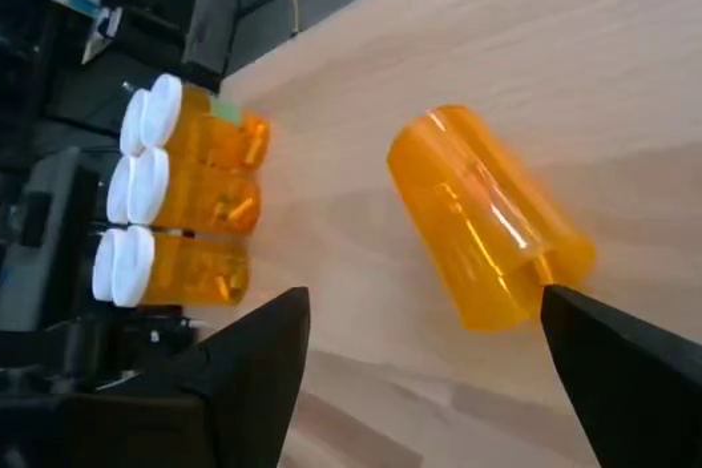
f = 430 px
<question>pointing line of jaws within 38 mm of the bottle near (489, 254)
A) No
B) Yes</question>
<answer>B)</answer>
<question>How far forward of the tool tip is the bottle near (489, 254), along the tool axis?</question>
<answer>18 mm</answer>
